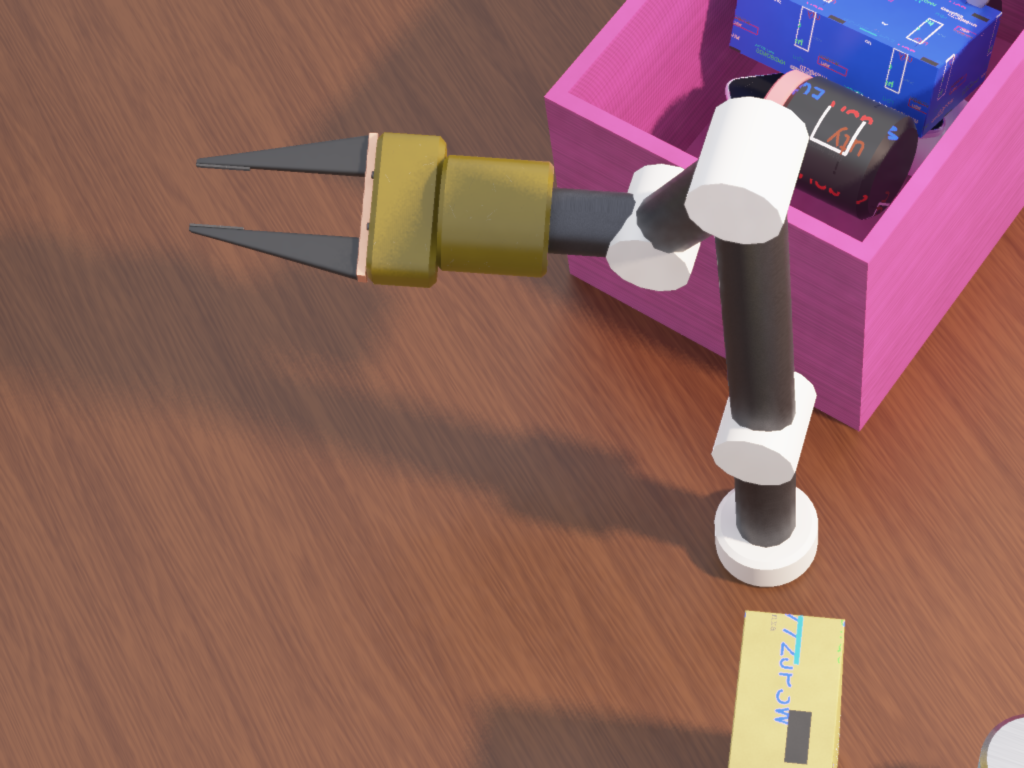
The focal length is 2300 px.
distance from point x=715, y=347 to the jar at x=848, y=144 is roughly 0.21 m
The straight-line distance between point x=414, y=114 and point x=692, y=327 is 0.32 m.
In camera coordinates, point x=414, y=114 has a depth of 1.87 m.
The 3D distance between point x=716, y=29 and point x=806, y=317 comes to 0.28 m.
The jar at x=848, y=144 sits 1.59 m from the camera.
